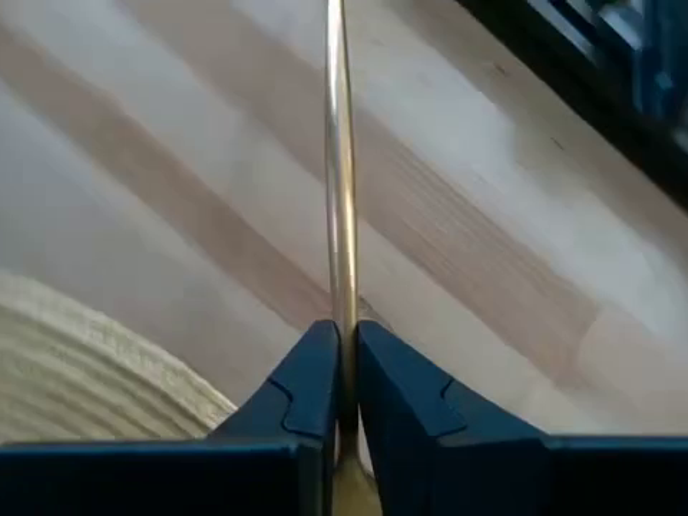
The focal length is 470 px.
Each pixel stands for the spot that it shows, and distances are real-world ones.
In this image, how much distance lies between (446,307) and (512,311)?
2.7cm

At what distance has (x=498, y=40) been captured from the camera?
0.635 ft

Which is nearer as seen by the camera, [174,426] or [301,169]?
[174,426]

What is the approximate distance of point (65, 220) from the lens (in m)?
0.14

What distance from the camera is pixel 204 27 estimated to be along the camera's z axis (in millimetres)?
163

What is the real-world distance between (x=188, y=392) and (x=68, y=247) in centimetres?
5.8

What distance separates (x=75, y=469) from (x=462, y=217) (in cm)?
16.0

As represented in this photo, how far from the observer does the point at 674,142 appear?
0.19 metres

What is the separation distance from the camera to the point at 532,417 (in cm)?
17.1

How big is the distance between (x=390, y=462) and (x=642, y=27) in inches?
7.49

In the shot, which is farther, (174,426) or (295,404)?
(174,426)

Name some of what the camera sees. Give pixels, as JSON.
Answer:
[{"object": "thin gold utensil", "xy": [337, 158]}]

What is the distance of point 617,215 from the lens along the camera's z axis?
0.20 meters

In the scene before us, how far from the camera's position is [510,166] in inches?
7.32

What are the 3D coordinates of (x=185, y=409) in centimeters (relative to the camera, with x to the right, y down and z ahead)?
(-4.9, 4.7, 14.0)

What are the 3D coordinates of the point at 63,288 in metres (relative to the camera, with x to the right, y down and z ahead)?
(-0.085, 0.009, 0.135)

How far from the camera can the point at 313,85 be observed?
17.2cm

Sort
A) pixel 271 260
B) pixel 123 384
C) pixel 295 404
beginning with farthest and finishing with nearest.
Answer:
1. pixel 271 260
2. pixel 123 384
3. pixel 295 404
